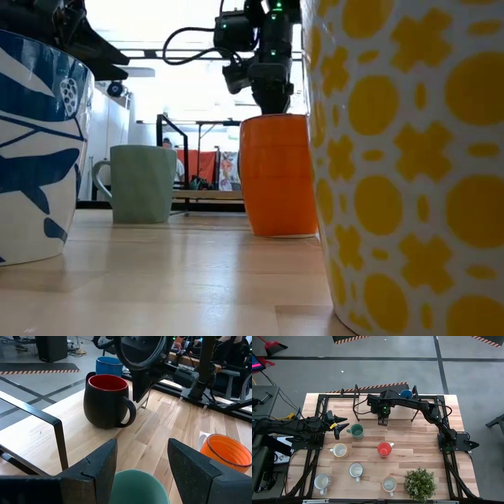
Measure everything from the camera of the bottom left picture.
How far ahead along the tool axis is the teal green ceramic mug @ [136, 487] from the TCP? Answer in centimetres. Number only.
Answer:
9.1
